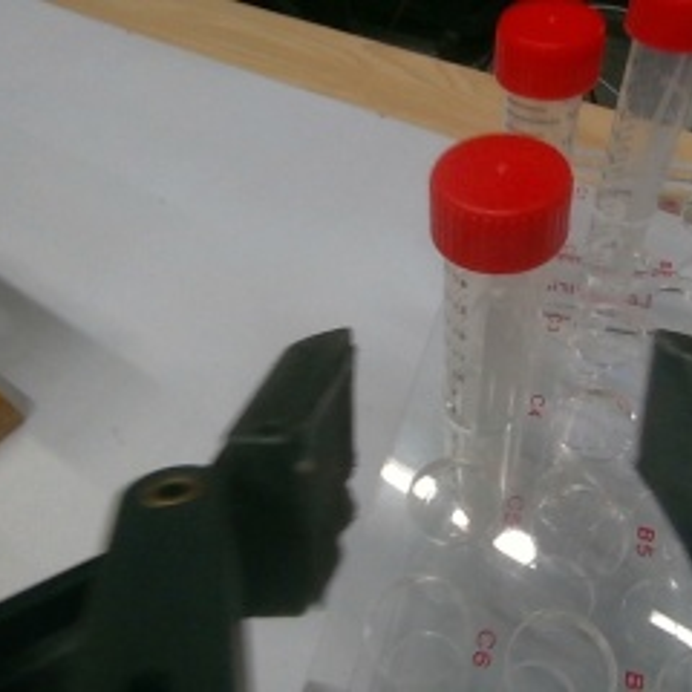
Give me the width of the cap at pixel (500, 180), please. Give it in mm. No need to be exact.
19 mm

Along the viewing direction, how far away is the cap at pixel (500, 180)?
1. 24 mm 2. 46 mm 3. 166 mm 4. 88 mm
4. 88 mm

